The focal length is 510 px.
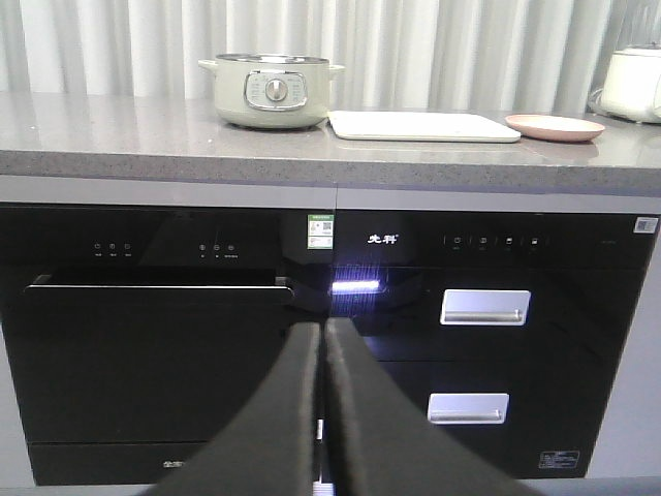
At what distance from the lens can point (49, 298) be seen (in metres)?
0.879

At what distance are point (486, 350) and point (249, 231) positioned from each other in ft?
1.684

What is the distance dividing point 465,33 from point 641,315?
818 mm

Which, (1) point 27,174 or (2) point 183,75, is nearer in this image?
(1) point 27,174

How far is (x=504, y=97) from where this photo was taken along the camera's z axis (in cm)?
144.0

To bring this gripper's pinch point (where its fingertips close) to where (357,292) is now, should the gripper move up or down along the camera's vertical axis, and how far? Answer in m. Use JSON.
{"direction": "down", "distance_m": 0.090}

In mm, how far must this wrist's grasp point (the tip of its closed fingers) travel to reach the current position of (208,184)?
749

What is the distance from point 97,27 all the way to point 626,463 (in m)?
1.639

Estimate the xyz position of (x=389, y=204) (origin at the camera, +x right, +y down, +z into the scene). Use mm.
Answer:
(121, -39, 873)

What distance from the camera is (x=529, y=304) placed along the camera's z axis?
0.964 metres

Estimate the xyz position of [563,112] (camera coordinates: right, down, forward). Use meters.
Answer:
(0.703, -0.330, 1.486)

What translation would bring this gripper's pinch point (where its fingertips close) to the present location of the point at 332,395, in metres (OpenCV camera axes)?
(0.002, 0.003, -0.019)

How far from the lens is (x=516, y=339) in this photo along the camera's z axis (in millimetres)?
991

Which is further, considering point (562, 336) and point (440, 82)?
point (440, 82)

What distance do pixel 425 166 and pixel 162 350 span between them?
57.1 centimetres

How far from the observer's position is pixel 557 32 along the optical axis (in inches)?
54.70

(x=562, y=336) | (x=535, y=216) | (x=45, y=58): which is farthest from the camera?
(x=45, y=58)

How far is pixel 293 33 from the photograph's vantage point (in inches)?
53.63

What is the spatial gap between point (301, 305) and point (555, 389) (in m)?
0.549

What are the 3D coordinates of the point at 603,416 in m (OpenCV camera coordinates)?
(0.592, 0.395, 1.076)

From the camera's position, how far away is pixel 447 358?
100.0cm

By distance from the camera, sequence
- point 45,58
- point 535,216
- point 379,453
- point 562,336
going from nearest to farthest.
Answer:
point 379,453 → point 535,216 → point 562,336 → point 45,58

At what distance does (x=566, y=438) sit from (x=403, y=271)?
1.801 feet

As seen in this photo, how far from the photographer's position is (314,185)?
33.47 inches

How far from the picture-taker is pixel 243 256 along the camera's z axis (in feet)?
2.935

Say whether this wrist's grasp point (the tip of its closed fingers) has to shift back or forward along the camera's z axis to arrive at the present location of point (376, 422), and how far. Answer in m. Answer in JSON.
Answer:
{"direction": "back", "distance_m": 0.044}

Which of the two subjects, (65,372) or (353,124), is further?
(353,124)
